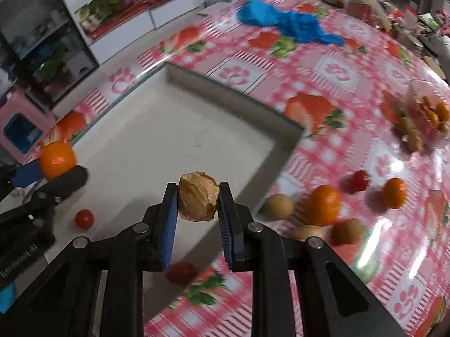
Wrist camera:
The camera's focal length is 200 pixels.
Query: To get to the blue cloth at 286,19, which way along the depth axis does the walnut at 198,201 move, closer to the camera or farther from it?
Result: farther
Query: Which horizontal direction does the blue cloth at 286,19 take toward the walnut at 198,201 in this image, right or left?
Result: left
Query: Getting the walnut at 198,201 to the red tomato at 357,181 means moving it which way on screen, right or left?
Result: right
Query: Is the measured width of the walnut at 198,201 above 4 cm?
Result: No.
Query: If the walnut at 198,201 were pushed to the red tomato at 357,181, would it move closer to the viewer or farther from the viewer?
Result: farther
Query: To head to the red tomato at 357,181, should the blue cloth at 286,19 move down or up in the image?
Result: down
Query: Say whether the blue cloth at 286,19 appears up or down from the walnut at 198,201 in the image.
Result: up
